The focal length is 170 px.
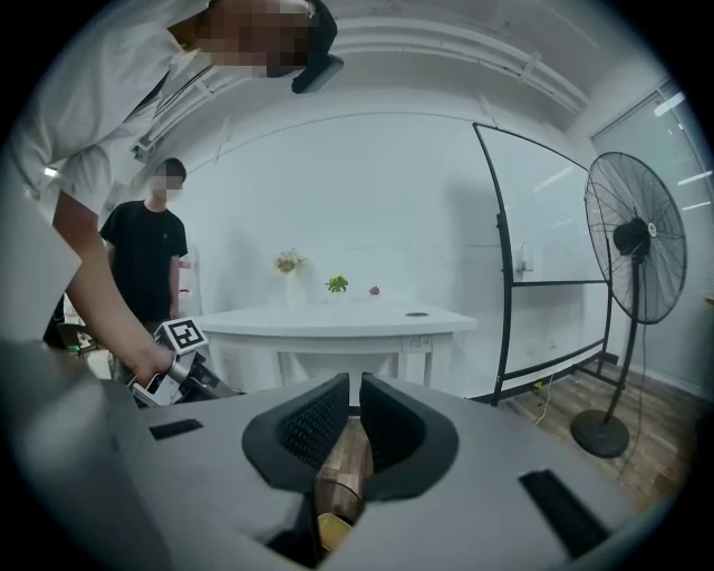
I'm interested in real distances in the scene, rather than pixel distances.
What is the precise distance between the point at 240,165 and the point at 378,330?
65.27 inches

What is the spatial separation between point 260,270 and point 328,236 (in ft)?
1.66

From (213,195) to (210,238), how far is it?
0.39 metres

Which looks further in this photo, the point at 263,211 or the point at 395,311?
the point at 263,211

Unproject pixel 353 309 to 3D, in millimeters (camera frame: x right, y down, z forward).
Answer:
(-26, 84, 660)

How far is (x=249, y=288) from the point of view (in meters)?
1.02

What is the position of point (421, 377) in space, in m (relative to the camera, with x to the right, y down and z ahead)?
(0.382, 0.556, 0.946)

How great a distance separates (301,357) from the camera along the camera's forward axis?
101.5 cm

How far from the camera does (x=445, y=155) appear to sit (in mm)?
919

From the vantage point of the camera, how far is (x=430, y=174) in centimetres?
92.9

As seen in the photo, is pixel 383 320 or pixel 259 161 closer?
pixel 383 320

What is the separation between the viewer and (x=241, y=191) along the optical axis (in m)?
1.03

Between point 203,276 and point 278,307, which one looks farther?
point 203,276

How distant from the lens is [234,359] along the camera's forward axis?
106.0cm

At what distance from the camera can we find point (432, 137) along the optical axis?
0.92 m

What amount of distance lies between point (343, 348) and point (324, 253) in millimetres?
718

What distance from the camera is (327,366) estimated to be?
1.00 meters
